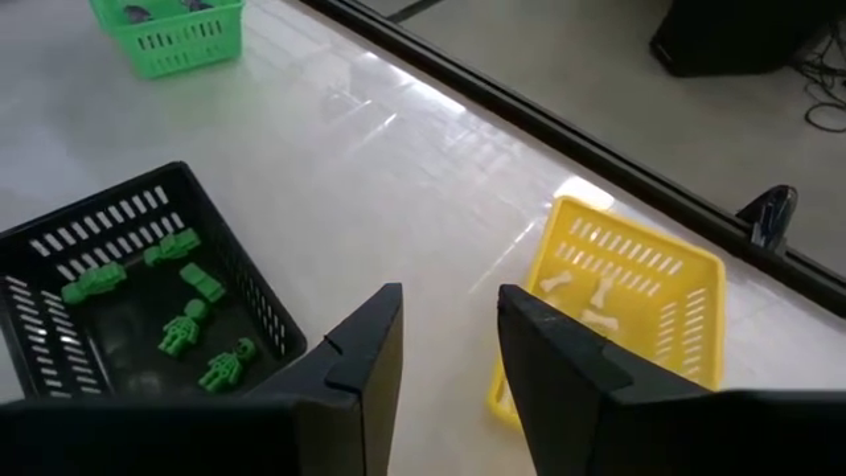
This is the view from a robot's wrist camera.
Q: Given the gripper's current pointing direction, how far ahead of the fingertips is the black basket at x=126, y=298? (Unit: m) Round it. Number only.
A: 0.14
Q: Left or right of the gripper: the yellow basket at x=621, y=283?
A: right
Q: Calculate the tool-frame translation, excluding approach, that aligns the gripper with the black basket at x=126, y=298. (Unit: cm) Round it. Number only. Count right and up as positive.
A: (-20, -8)
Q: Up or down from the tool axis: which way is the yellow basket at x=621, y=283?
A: down
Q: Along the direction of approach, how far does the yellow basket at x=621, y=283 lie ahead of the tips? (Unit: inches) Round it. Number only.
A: 7
